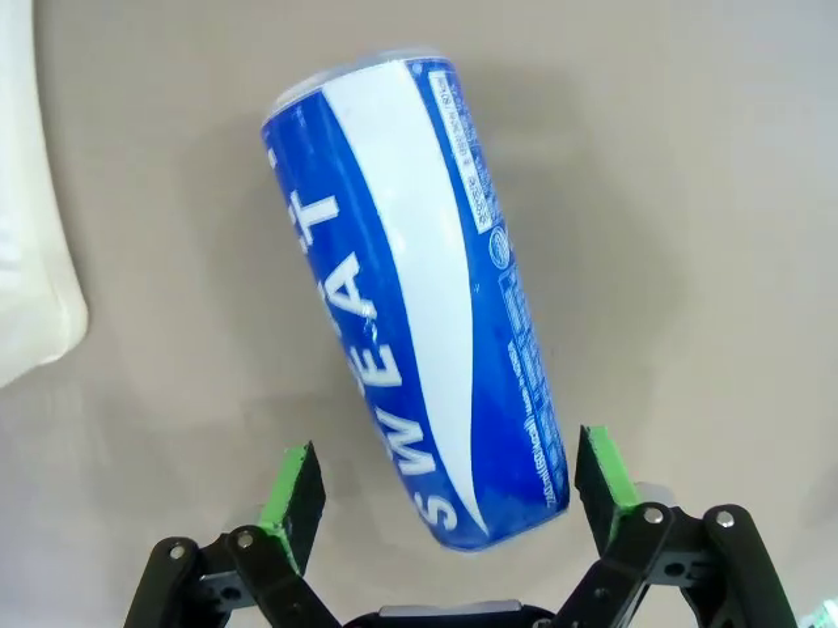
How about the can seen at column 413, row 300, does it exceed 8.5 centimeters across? No.
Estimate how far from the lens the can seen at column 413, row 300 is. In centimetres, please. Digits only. 10.0
